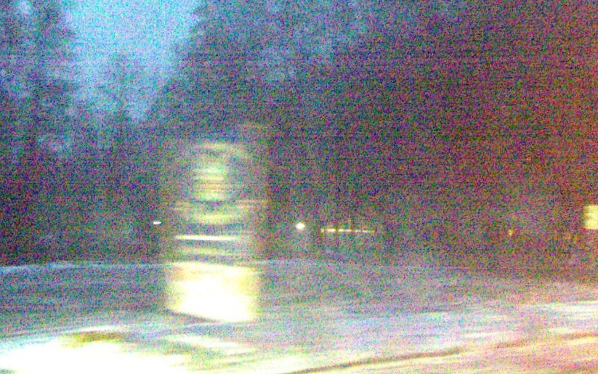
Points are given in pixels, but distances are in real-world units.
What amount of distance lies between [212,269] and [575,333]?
5083mm

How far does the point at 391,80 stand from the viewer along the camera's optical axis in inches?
1661

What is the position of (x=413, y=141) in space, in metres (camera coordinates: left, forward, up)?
(-5.44, 36.75, 2.13)

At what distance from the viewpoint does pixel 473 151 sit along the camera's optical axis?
4091 cm

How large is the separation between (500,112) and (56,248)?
28688mm

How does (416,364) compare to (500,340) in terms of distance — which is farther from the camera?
(500,340)

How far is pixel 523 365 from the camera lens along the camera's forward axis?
25.8 feet

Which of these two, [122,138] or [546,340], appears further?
[122,138]

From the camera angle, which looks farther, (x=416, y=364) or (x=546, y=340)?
(x=546, y=340)

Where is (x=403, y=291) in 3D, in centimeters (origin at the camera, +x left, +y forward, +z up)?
(-237, 1724, -236)

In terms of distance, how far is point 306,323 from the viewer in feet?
35.7

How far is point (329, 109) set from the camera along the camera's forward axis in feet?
151

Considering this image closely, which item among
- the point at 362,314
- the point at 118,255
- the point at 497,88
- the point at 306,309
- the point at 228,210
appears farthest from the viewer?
the point at 118,255

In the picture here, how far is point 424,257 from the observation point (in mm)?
39789

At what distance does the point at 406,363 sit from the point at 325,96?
35.3 metres

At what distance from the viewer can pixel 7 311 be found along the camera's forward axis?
1213 cm

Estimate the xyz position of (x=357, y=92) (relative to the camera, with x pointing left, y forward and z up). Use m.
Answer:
(-3.29, 43.29, 5.26)

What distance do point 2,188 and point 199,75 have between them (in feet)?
51.4

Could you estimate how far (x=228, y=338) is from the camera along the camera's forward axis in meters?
8.39

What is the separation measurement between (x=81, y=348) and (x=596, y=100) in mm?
25665

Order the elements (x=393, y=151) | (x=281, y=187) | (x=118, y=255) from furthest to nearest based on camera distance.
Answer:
1. (x=281, y=187)
2. (x=393, y=151)
3. (x=118, y=255)

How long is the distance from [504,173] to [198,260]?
2993 cm

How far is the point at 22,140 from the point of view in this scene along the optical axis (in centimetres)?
4451
